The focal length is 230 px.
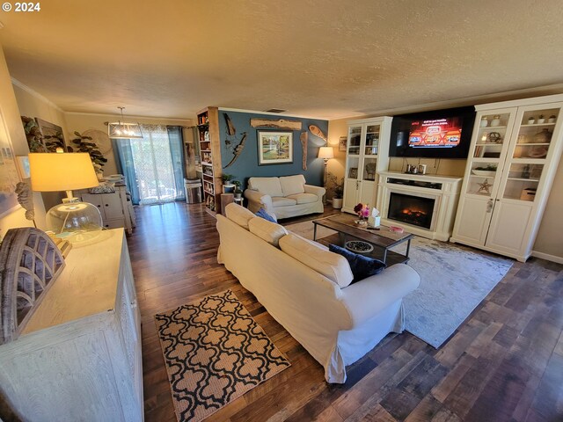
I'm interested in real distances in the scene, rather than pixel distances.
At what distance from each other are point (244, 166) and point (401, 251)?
364cm

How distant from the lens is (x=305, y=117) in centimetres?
598

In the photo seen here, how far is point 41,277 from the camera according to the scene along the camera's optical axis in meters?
0.99

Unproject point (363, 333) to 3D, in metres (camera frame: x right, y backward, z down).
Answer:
(0.61, -1.72, 0.91)

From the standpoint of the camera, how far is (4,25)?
150 centimetres

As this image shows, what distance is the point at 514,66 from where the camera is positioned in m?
2.25

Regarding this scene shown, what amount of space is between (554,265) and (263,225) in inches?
159

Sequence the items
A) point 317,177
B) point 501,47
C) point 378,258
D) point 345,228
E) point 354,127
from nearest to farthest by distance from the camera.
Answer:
point 501,47, point 378,258, point 345,228, point 354,127, point 317,177

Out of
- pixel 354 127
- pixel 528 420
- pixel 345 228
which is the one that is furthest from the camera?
pixel 354 127

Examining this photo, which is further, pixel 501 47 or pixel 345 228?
pixel 345 228

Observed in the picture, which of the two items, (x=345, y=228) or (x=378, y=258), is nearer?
(x=378, y=258)

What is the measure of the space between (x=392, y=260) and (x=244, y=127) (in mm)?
4051

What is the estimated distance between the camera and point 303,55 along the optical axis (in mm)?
2016

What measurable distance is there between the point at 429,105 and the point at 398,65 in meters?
2.57

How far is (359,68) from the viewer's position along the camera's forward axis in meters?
2.33

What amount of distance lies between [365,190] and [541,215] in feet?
8.85

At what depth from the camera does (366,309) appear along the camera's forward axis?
1460 mm

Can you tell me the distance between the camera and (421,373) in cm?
167

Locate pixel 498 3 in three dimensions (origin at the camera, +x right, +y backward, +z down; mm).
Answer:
(1194, -1281, -1146)

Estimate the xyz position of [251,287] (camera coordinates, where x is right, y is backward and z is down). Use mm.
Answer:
(-326, -2498, 827)

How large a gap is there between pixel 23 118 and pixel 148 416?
355 cm

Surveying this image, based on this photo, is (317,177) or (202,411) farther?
(317,177)

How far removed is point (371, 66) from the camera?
89.9 inches
